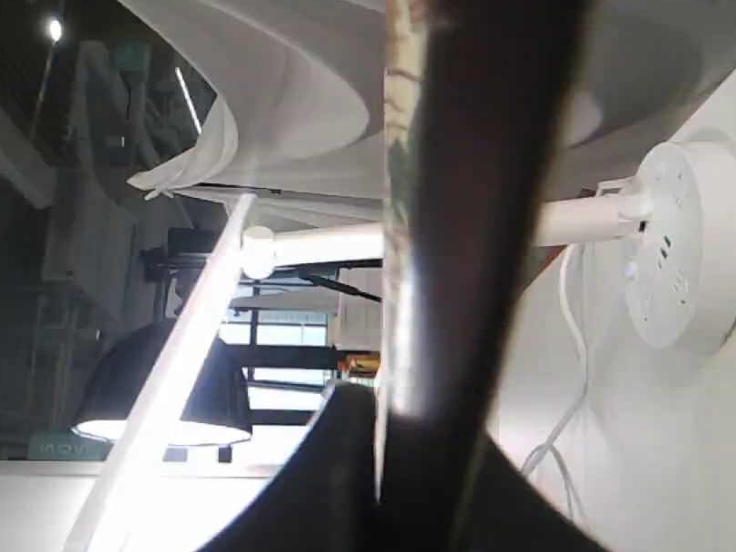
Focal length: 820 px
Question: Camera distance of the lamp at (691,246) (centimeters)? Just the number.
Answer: 51.1

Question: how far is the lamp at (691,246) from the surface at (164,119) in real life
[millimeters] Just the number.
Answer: 5372

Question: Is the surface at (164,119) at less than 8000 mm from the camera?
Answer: Yes.

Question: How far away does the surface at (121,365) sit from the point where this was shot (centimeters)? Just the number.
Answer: 354.0

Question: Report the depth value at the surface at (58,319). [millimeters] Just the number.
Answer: 4979

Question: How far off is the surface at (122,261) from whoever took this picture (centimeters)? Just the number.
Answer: 532.9

